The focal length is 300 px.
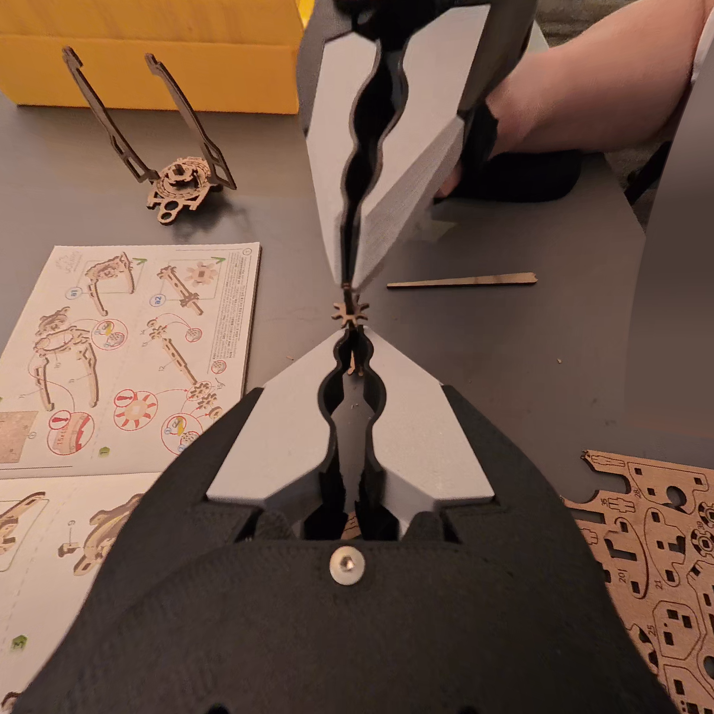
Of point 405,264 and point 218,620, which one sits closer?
point 218,620

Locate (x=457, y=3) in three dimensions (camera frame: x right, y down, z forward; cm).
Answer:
(3.5, -12.2, 10.4)

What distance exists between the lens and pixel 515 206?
0.795 ft

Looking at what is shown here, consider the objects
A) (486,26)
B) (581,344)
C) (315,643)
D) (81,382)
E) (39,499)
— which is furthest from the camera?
(581,344)

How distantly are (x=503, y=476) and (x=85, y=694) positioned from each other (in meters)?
0.076

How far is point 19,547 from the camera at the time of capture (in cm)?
12.4

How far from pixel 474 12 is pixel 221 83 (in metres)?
0.258

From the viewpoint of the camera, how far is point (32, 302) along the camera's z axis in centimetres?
19.1

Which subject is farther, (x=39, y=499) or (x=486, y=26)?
(x=39, y=499)

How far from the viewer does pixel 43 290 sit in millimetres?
195

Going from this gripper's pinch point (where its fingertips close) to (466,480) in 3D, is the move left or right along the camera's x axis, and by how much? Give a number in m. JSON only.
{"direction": "right", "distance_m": 0.025}

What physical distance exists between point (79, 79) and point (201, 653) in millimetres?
274

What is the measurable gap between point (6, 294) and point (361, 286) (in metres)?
0.244

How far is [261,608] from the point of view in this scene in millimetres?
45

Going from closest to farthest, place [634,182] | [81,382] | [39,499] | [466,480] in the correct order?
1. [466,480]
2. [39,499]
3. [81,382]
4. [634,182]

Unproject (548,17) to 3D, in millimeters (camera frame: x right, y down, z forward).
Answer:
(1276, -2265, 1997)

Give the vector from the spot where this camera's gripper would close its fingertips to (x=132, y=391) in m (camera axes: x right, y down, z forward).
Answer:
(-0.126, 0.034, 0.016)

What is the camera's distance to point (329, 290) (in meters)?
0.204

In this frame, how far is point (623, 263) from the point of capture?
22.0cm

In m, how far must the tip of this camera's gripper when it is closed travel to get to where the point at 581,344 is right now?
0.148

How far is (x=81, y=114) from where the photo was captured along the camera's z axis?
0.916ft

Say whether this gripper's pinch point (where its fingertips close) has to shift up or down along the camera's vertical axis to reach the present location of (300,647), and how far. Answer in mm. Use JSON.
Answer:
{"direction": "down", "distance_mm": 55}

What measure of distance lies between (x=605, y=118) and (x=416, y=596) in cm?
32.6

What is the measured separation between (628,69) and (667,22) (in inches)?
1.46

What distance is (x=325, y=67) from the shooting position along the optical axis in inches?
4.73

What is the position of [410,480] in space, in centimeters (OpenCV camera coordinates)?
(1.2, 2.8, 6.8)

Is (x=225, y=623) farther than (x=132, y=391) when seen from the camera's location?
No
